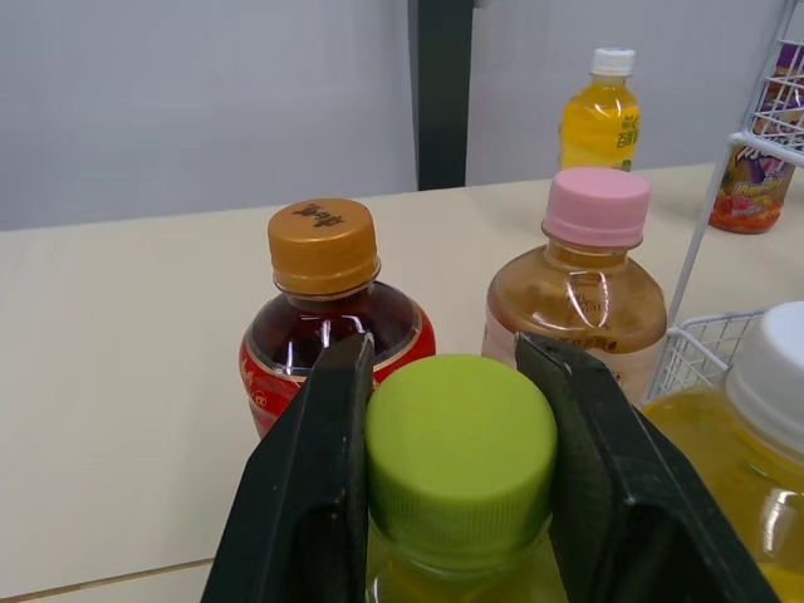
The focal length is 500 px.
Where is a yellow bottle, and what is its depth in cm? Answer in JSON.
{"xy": [601, 116], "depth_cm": 37.9}
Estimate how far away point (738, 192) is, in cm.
44.2
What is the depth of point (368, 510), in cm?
7.4
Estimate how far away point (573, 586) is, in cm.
6.9
